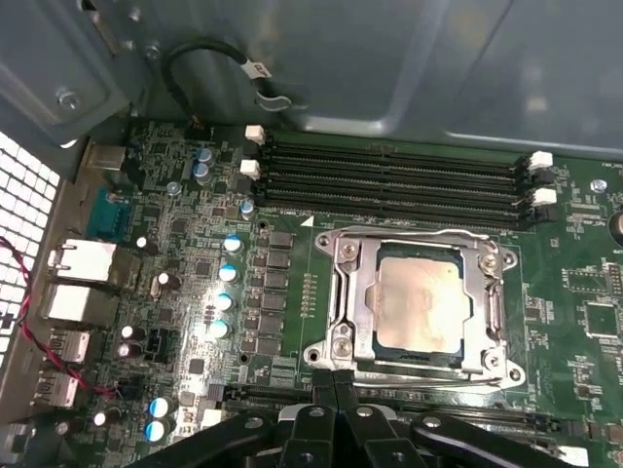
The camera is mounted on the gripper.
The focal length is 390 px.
the green board located at <565, 283> camera range = 192 millimeters
range the cpu cover located at <492, 312> to the green board located at <565, 283> = 45 millimeters
the spot at <377, 266> depth value = 189 millimeters
depth at the cpu cover located at <492, 312> = 181 millimeters
nearer the camera, the spot at <173, 321> or the spot at <16, 330> = the spot at <16, 330>
the spot at <147, 162> vs the spot at <356, 413> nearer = the spot at <356, 413>
the spot at <75, 440> depth estimate = 168 millimeters
the spot at <291, 292> z distance from camera = 189 millimeters
